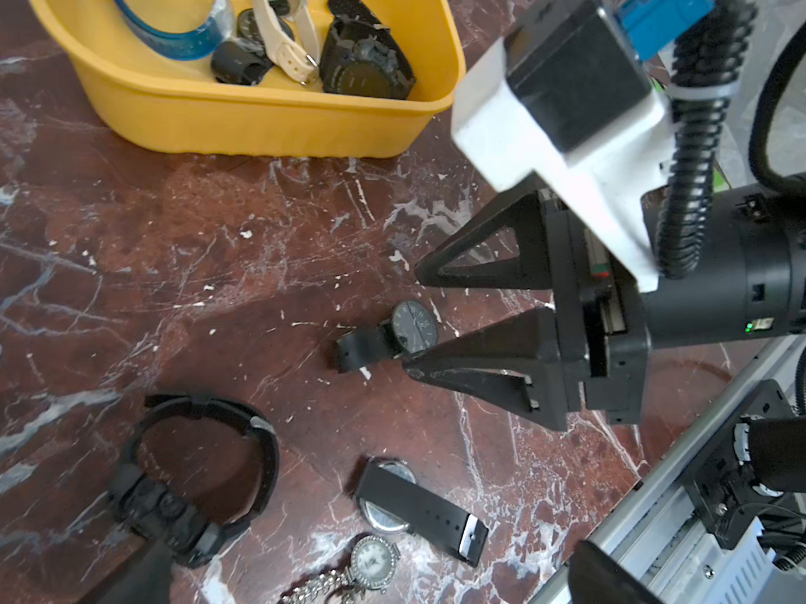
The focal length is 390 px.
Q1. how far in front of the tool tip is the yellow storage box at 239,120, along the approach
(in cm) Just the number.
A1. 19.1

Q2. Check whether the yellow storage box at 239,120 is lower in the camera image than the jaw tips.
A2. no

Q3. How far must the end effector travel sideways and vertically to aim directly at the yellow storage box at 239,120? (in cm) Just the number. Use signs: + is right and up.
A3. (-7.6, 9.2)

